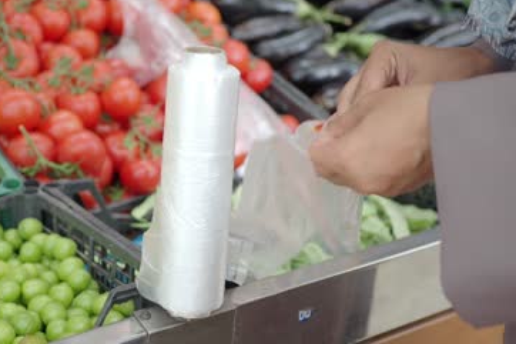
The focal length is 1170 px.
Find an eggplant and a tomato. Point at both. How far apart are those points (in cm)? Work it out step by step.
Eggplant: pixel (401, 19), depth: about 213.9 cm
Tomato: pixel (83, 152), depth: about 156.7 cm
Difference across the image: about 57.9 cm
Depth difference = 213.9 - 156.7 = 57.2 cm
Total distance = sqrt(difference across the image^2 + depth difference^2) = sqrt(57.9^2 + 57.2^2) = 81.4 cm
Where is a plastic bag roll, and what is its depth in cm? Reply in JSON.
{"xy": [194, 187], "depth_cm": 109.3}
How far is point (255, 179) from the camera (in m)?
1.449
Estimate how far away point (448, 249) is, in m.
0.973
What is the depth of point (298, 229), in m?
1.438
